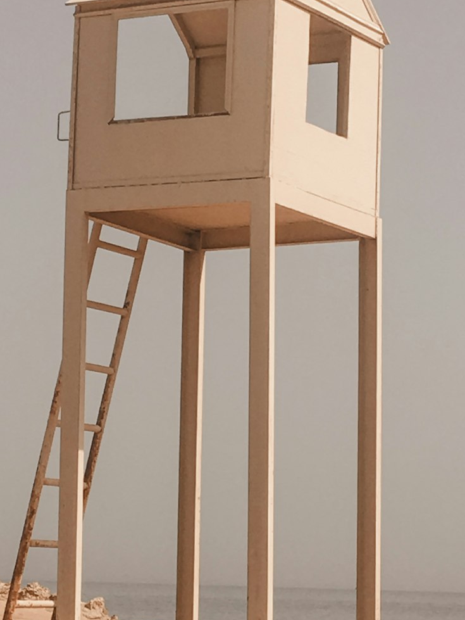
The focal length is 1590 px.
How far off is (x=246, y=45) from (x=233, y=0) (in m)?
0.41

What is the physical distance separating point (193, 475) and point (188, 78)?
3.77 metres

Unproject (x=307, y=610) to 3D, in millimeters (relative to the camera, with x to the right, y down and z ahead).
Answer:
(3467, 13955, 74050)

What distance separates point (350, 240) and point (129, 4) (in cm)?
291

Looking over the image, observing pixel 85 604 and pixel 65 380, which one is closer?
pixel 65 380

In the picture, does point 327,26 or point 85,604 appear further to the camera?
point 85,604

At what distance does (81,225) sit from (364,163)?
8.62ft

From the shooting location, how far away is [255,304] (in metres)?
12.8

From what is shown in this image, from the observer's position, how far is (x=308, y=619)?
211ft

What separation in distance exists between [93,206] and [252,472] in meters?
2.74

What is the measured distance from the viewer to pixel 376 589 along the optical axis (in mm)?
14068

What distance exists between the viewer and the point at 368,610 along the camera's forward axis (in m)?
14.0

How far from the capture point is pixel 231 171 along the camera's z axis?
13.1 metres

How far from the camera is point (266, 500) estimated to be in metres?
12.5

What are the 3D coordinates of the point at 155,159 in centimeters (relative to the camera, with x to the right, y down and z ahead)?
(-65, -126, 1340)

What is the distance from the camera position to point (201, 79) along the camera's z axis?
1530 centimetres

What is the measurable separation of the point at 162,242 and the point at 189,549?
2920 millimetres

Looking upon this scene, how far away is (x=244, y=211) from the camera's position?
1435cm

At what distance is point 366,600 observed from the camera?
14.0 meters

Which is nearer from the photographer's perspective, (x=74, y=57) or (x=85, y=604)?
(x=74, y=57)

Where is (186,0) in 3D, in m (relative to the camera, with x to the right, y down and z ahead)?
(-0.39, -2.60, 13.41)
